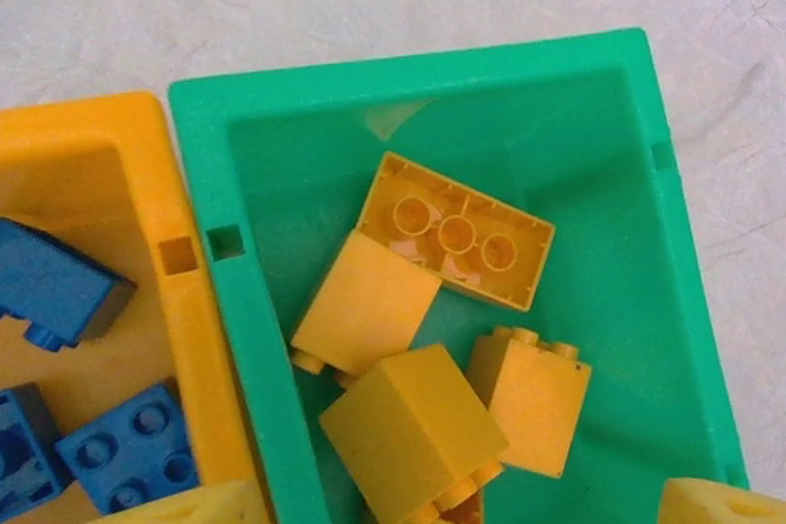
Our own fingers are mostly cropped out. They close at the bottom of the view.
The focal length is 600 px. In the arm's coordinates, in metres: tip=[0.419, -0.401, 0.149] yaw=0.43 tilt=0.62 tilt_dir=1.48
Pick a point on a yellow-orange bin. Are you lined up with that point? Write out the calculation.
Yellow-orange bin: at (121, 124)
Going straight down, the gripper lands at: (363, 430)
Error right in the image ≈ -0.057 m
Error up in the image ≈ 0.071 m
Image right, in the arm's axes = (cos(yaw), sin(yaw)) = (cos(0.43), sin(0.43)) = (0.909, 0.417)
Image up, in the arm's axes = (-sin(yaw), cos(yaw)) = (-0.417, 0.909)
Move = error right × image right + error up × image up = -0.057 × (0.909, 0.417) + 0.071 × (-0.417, 0.909) = (-0.081, 0.041) m
New position = tip + move = (0.419, -0.401) + (-0.081, 0.041) = (0.338, -0.360) m
Distance to move = √((-0.081)² + 0.041²) = 0.091 m
Lined up (within 0.02 m)? 0.091 ≥ 0.02, so no
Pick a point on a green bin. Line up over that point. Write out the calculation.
Green bin: at (434, 70)
Going straight down, the gripper lands at: (363, 430)
Error right in the image ≈ 0.009 m
Error up in the image ≈ 0.088 m
Image right, in the arm's axes = (cos(yaw), sin(yaw)) = (cos(0.43), sin(0.43)) = (0.909, 0.417)
Image up, in the arm's axes = (-sin(yaw), cos(yaw)) = (-0.417, 0.909)
Move = error right × image right + error up × image up = 0.009 × (0.909, 0.417) + 0.088 × (-0.417, 0.909) = (-0.029, 0.084) m
New position = tip + move = (0.419, -0.401) + (-0.029, 0.084) = (0.390, -0.317) m
Distance to move = √((-0.029)² + 0.084²) = 0.089 m
Lined up before moving (within 0.02 m)? 0.089 ≥ 0.02, so no
